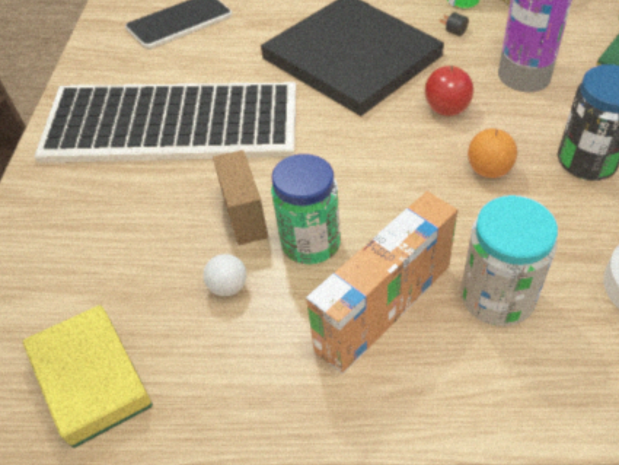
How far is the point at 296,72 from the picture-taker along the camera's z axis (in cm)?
91.3

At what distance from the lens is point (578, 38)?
0.95 m

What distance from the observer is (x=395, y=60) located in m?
0.90

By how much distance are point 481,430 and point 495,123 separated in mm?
432

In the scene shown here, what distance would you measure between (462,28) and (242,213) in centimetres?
47.9

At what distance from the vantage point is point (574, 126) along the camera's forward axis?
0.73m

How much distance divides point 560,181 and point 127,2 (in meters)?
0.70

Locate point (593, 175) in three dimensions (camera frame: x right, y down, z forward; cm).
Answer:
(34.3, -7.0, 75.2)

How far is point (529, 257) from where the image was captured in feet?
1.83

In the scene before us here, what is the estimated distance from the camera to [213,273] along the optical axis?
26.41 inches

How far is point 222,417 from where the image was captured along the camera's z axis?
61.1cm

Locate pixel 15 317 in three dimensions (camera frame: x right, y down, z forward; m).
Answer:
(-0.289, 0.086, 0.704)

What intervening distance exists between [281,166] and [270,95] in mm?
245

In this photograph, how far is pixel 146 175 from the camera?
0.82m
